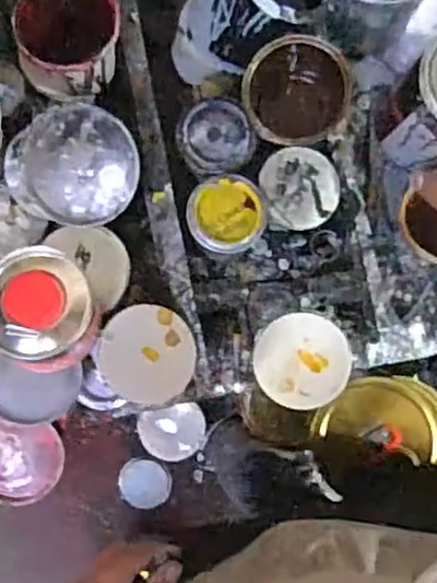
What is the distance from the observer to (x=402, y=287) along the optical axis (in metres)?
0.781

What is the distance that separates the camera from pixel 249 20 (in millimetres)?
623

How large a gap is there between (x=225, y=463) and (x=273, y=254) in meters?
0.683

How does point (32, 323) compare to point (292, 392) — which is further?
point (292, 392)

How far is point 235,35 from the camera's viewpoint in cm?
65.8

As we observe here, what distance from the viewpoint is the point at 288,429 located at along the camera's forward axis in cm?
115.3

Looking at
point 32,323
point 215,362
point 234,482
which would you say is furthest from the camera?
point 234,482

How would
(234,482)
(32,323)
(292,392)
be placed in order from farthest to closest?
(234,482) > (292,392) > (32,323)

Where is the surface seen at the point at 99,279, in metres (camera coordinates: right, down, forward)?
(-0.114, -0.012, 0.677)

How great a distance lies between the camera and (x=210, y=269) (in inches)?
30.93

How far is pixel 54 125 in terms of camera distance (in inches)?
26.14

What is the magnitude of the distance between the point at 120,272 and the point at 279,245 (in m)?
0.191

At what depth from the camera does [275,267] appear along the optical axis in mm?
780

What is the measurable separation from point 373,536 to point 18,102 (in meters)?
0.541

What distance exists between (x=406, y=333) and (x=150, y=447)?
0.611 meters

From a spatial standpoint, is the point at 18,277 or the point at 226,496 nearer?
the point at 18,277

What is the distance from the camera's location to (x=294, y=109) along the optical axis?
2.355 feet

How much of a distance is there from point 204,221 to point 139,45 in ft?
0.621

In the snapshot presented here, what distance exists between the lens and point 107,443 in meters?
1.381

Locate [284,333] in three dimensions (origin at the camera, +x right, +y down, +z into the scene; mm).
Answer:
(63, 40, 688)

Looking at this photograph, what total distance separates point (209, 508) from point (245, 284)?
716 millimetres

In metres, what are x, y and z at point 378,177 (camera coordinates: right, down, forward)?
(0.173, -0.124, 0.781)
